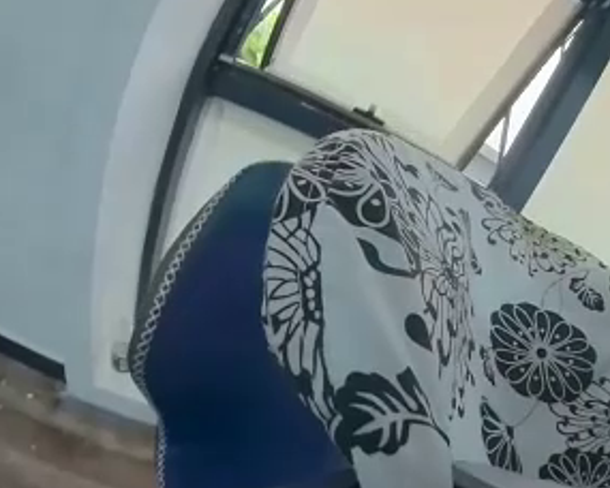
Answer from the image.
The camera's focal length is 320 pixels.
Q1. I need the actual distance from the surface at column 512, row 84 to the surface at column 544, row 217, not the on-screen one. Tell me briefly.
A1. Straight line: 466 millimeters.

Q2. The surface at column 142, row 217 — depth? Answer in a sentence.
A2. I'd say 855 millimeters.

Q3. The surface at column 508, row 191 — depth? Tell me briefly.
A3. Maybe 789 millimeters.

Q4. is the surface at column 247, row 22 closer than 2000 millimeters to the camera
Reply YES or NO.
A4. YES.

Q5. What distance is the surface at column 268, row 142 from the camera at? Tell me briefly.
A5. About 892 millimeters.

